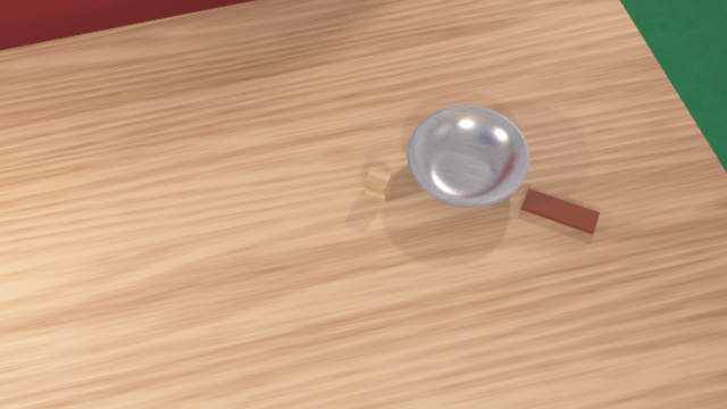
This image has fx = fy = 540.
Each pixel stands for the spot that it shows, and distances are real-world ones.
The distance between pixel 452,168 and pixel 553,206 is 12 cm.
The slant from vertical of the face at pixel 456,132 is 55°.
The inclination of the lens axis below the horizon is 61°.
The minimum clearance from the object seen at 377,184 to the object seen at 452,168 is 2 cm.
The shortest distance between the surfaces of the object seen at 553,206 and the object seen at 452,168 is 2 cm.
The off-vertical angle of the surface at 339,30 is 90°.
